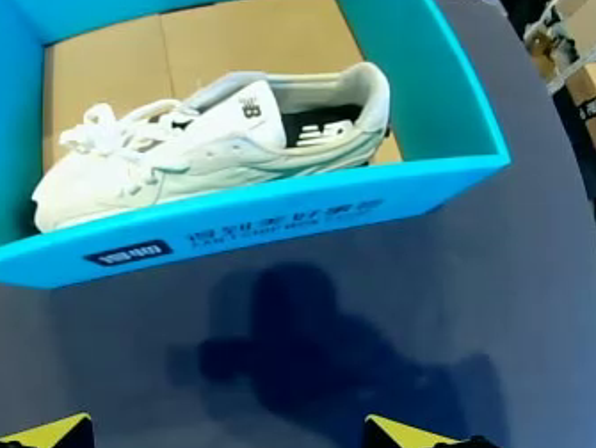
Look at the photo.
<question>the depth at pixel (x=107, y=251) (cm)?</question>
<answer>It's 21.6cm away.</answer>
<question>Find the distance between the white shoe at (x=205, y=143) and pixel (x=321, y=386). (in cm)</question>
<answer>~22.4cm</answer>
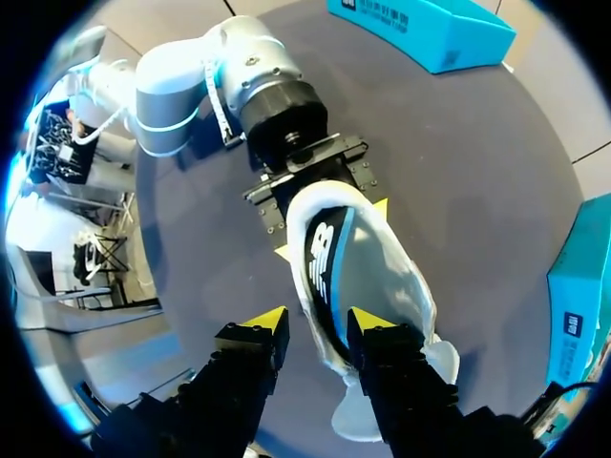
<question>the depth at pixel (x=210, y=198) (cm)?</question>
<answer>It's 27.0cm away.</answer>
<question>Find the distance between the dark insole at (x=324, y=258) and pixel (x=210, y=198). (in cm)</question>
<answer>~22.9cm</answer>
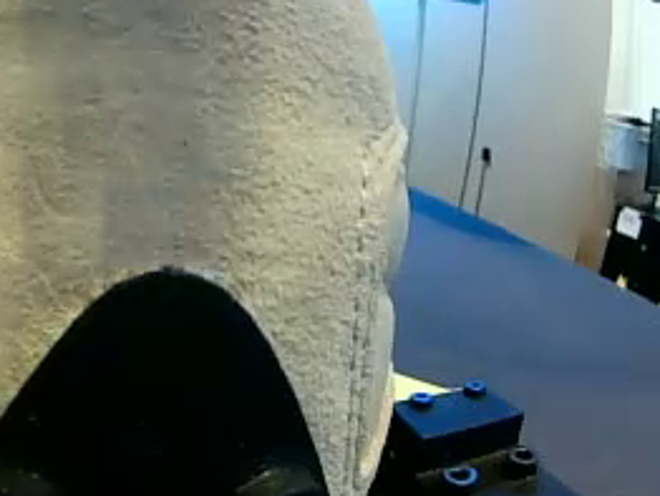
<question>the depth at pixel (x=542, y=298) (cm)?</question>
<answer>It's 31.5cm away.</answer>
<question>Find the distance between the shoe at (x=144, y=119) and pixel (x=26, y=114). (in cm)</question>
<answer>~1.5cm</answer>
